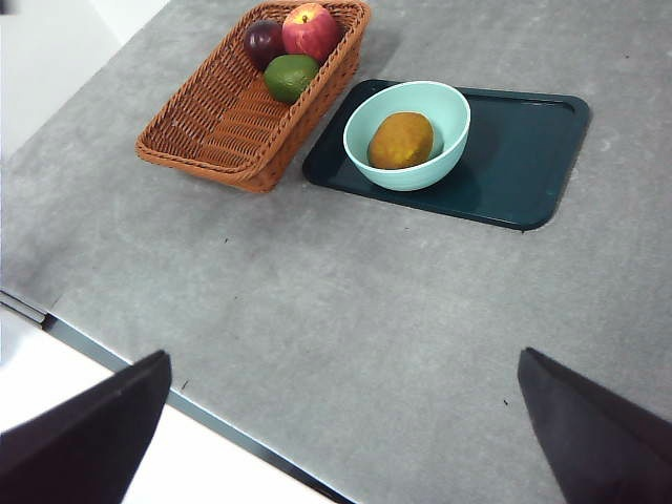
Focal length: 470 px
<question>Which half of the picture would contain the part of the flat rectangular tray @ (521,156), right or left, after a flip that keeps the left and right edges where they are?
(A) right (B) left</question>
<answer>A</answer>
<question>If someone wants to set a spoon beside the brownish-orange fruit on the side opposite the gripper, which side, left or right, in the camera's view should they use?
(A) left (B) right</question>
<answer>B</answer>
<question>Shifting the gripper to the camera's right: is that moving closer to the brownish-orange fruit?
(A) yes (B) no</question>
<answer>A</answer>
